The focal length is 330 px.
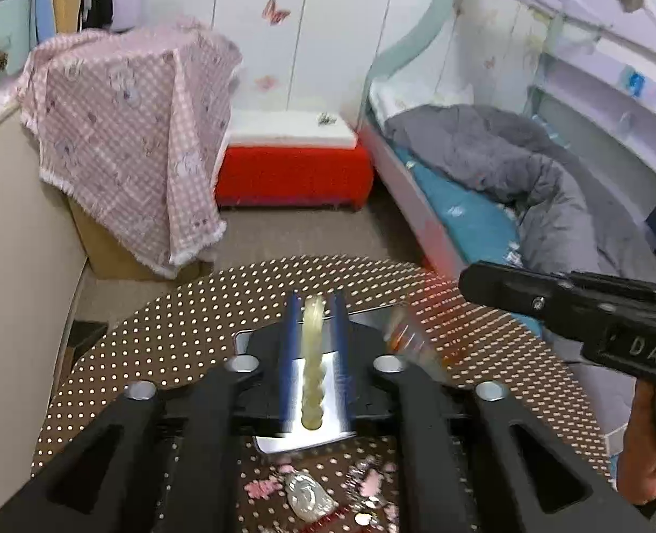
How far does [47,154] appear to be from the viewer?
629 millimetres

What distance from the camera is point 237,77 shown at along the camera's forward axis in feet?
4.234

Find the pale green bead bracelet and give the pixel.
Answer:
(314,359)

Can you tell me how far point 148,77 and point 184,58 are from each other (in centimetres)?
10.8

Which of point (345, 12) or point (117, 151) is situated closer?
point (117, 151)

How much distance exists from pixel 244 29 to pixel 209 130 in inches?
21.40

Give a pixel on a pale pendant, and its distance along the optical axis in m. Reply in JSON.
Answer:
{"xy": [308, 501], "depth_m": 0.202}

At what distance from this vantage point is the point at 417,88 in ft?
4.872

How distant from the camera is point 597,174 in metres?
1.303

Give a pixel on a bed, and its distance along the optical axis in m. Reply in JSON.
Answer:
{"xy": [485, 208], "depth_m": 1.055}

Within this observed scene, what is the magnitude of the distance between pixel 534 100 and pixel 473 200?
129.5 centimetres

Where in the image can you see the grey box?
[308,434]

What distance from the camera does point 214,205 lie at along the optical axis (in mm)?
891

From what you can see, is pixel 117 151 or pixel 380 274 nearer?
pixel 380 274

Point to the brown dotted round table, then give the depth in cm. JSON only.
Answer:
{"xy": [185, 332], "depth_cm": 28.9}

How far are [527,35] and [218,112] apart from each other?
1785 mm

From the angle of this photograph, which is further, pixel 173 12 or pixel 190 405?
pixel 173 12

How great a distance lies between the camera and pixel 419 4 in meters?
1.173

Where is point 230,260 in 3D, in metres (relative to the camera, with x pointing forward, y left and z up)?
(1.274, 0.382, 0.017)

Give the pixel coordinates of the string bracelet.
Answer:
(408, 337)

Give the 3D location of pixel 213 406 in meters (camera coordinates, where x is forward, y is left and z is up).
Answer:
(0.067, 0.025, -0.032)

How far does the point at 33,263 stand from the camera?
65.4cm

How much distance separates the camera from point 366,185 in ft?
4.881
